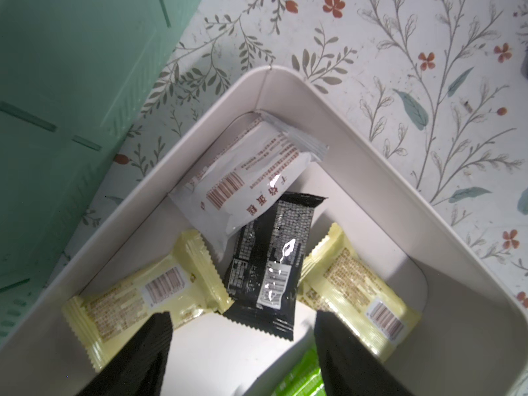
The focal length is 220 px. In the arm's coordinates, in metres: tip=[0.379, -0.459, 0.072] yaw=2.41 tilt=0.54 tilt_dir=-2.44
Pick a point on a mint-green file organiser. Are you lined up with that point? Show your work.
Mint-green file organiser: at (26, 153)
Where the gripper would land: (234, 291)
Offset right in the picture ~ -0.082 m
Offset up in the picture ~ 0.066 m
Picture right, in the arm's axes = (cos(yaw), sin(yaw)) = (cos(2.41), sin(2.41)) = (-0.744, 0.668)
Picture up, in the arm's axes = (-sin(yaw), cos(yaw)) = (-0.668, -0.744)
Move = offset right * picture right + offset up * picture up = -0.082 * (-0.744, 0.668) + 0.066 * (-0.668, -0.744) = (0.017, -0.104) m
Goal = tip + move = (0.379, -0.459) + (0.017, -0.104) = (0.396, -0.563) m
Distance to move = sqrt(0.017**2 + (-0.104)**2) = 0.105 m
Lined up (within 0.02 m)? 0.105 >= 0.02, so no
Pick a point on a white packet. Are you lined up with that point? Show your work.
White packet: at (242, 181)
Where the gripper would land: (234, 291)
Offset right in the picture ~ 0.005 m
Offset up in the picture ~ 0.062 m
Picture right, in the arm's axes = (cos(yaw), sin(yaw)) = (cos(2.41), sin(2.41)) = (-0.744, 0.668)
Picture up, in the arm's axes = (-sin(yaw), cos(yaw)) = (-0.668, -0.744)
Move = offset right * picture right + offset up * picture up = 0.005 * (-0.744, 0.668) + 0.062 * (-0.668, -0.744) = (-0.045, -0.043) m
Goal = tip + move = (0.379, -0.459) + (-0.045, -0.043) = (0.334, -0.502) m
Distance to move = sqrt((-0.045)**2 + (-0.043)**2) = 0.062 m
Lined up (within 0.02 m)? 0.062 >= 0.02, so no
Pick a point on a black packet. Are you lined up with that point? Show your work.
Black packet: at (269, 267)
Where the gripper would land: (234, 291)
Offset right in the picture ~ 0.022 m
Offset up in the picture ~ 0.013 m
Picture right, in the arm's axes = (cos(yaw), sin(yaw)) = (cos(2.41), sin(2.41)) = (-0.744, 0.668)
Picture up, in the arm's axes = (-sin(yaw), cos(yaw)) = (-0.668, -0.744)
Move = offset right * picture right + offset up * picture up = 0.022 * (-0.744, 0.668) + 0.013 * (-0.668, -0.744) = (-0.025, 0.005) m
Goal = tip + move = (0.379, -0.459) + (-0.025, 0.005) = (0.354, -0.454) m
Distance to move = sqrt((-0.025)**2 + 0.005**2) = 0.025 m
Lined up (within 0.02 m)? 0.025 >= 0.02, so no
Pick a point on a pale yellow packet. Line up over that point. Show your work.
Pale yellow packet: at (143, 298)
Where the gripper would land: (234, 291)
Offset right in the picture ~ -0.055 m
Offset up in the picture ~ -0.003 m
Picture right, in the arm's axes = (cos(yaw), sin(yaw)) = (cos(2.41), sin(2.41)) = (-0.744, 0.668)
Picture up, in the arm's axes = (-sin(yaw), cos(yaw)) = (-0.668, -0.744)
Move = offset right * picture right + offset up * picture up = -0.055 * (-0.744, 0.668) + (-0.003) * (-0.668, -0.744) = (0.043, -0.035) m
Goal = tip + move = (0.379, -0.459) + (0.043, -0.035) = (0.422, -0.494) m
Distance to move = sqrt(0.043**2 + (-0.035)**2) = 0.055 m
Lined up already (within 0.02 m)? 0.055 >= 0.02, so no
